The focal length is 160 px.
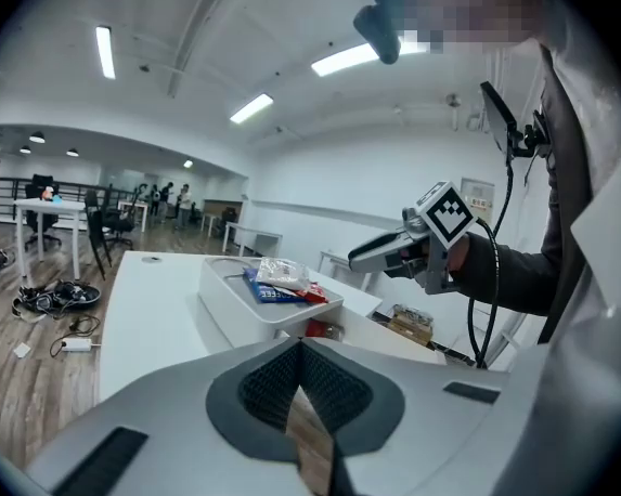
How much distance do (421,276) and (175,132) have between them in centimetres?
473.4

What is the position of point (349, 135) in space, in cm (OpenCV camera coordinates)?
(73.0, -204.7, 267.2)

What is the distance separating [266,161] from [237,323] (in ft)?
15.658

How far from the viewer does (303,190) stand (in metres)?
3.248

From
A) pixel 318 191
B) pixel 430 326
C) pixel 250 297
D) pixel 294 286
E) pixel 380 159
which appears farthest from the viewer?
pixel 318 191

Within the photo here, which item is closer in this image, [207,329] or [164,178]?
[207,329]

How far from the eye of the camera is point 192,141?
2.908m

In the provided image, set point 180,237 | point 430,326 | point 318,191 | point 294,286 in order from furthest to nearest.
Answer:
point 180,237 > point 318,191 > point 430,326 > point 294,286

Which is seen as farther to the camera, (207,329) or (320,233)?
(320,233)

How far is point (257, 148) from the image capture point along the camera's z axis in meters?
4.179

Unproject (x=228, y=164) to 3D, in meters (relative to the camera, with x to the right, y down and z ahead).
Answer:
(-2.101, -2.219, 3.731)

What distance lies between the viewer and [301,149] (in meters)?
3.355

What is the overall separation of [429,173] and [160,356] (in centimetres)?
279.3

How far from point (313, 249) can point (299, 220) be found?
28.44 inches

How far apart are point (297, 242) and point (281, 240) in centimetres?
49.0

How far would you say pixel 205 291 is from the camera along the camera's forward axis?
0.918ft

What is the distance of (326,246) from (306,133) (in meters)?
2.503

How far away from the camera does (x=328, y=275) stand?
9.250 feet

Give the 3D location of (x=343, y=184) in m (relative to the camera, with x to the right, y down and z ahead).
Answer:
(0.563, -1.089, 2.724)

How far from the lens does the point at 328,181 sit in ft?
9.518

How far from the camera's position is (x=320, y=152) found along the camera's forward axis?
3.055 meters

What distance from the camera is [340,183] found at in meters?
2.756

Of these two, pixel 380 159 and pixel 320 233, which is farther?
pixel 320 233
